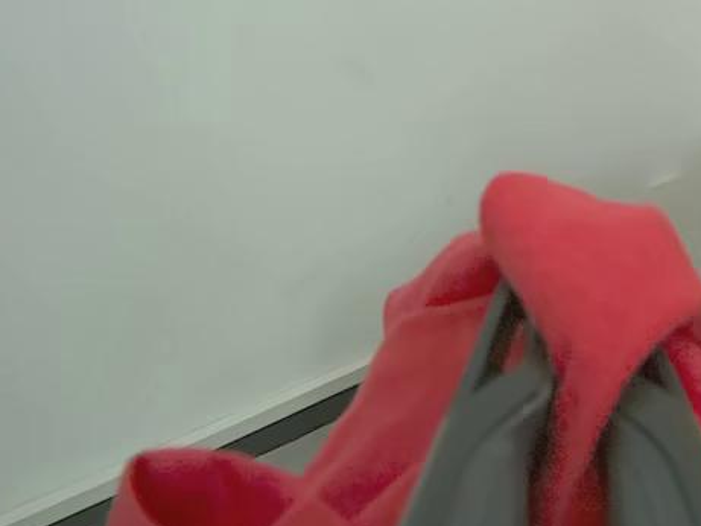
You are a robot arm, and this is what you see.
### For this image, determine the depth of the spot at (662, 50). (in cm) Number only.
96

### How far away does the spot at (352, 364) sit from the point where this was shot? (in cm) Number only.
92

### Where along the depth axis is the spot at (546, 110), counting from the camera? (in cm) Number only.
91

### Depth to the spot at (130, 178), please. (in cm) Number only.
69

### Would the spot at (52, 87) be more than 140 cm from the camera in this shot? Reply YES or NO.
NO

